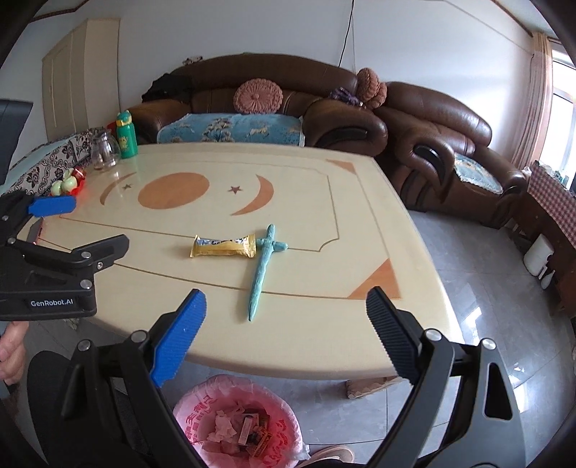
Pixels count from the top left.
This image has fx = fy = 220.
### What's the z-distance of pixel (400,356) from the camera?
72 millimeters.

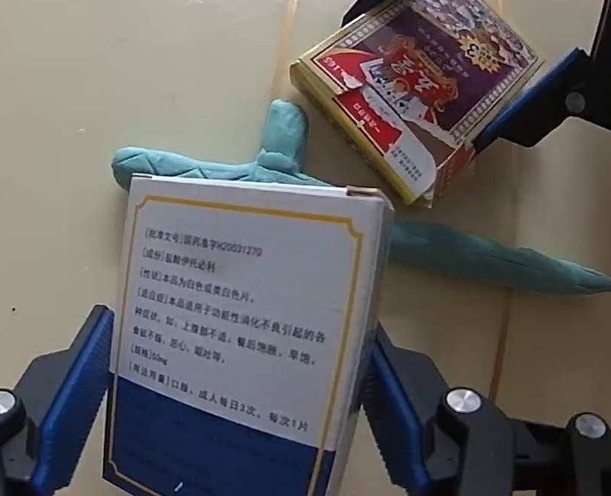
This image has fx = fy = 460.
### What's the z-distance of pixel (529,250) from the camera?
161 millimeters.

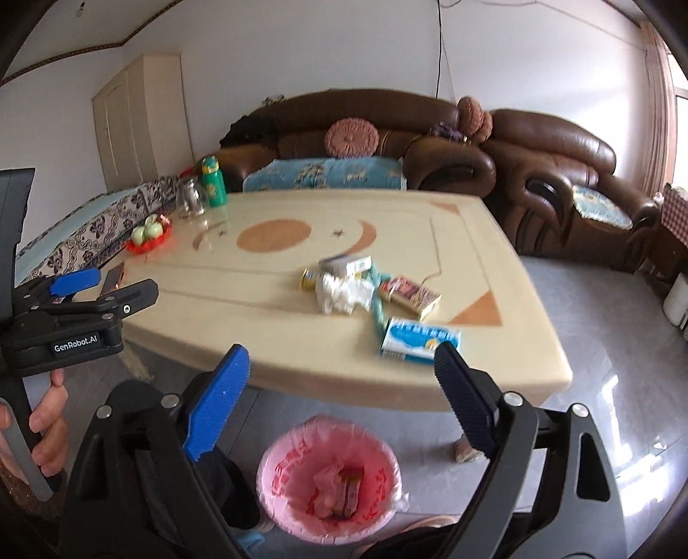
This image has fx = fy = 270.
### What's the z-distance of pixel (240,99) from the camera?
1921 millimeters.

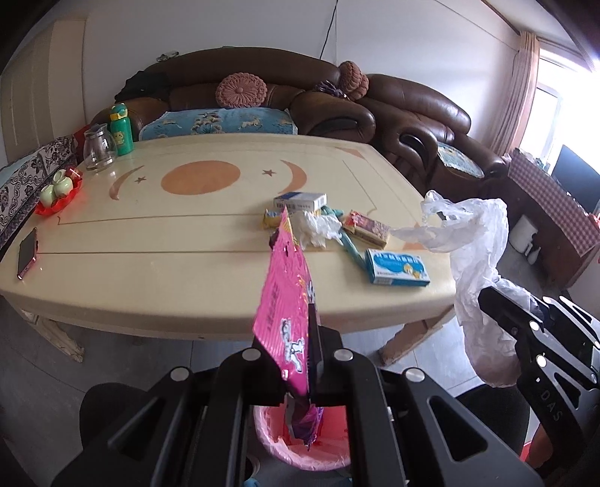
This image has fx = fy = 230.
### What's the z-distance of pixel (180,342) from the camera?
668 millimeters.

